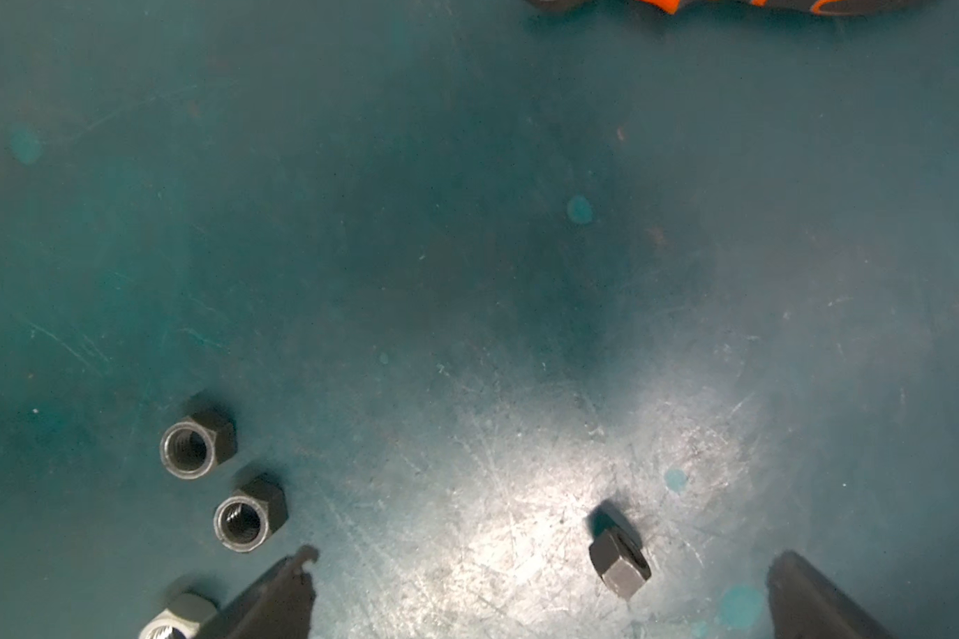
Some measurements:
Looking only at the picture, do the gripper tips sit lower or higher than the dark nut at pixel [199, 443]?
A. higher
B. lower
B.
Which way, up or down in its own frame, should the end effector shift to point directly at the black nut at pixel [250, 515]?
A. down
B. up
A.
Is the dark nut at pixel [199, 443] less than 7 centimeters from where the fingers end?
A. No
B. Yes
A.
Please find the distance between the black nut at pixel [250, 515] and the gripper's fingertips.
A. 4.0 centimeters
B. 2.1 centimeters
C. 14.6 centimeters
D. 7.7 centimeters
C.
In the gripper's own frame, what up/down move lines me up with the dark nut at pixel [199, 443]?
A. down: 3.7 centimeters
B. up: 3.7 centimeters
A.
